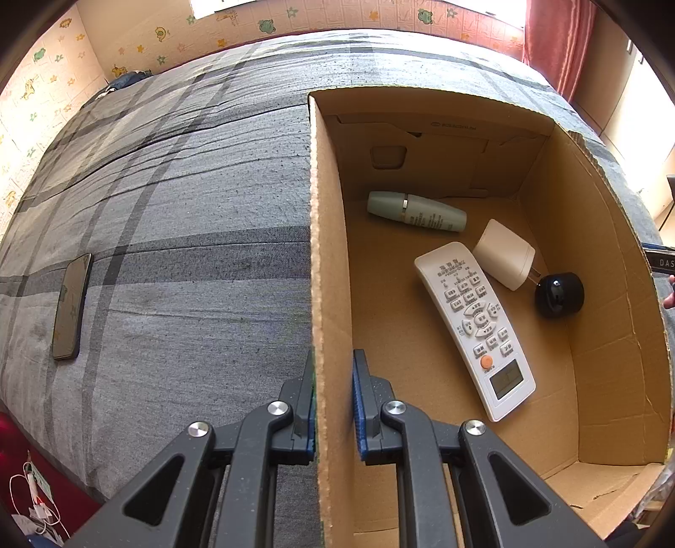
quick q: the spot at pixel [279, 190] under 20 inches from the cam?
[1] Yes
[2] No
[1] Yes
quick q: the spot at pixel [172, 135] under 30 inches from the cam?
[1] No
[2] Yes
[2] Yes
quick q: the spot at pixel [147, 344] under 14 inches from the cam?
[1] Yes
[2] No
[1] Yes
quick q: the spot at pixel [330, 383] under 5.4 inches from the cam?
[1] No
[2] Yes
[2] Yes
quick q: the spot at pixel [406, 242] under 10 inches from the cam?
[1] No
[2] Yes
[2] Yes
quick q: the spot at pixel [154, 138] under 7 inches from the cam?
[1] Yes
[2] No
[2] No
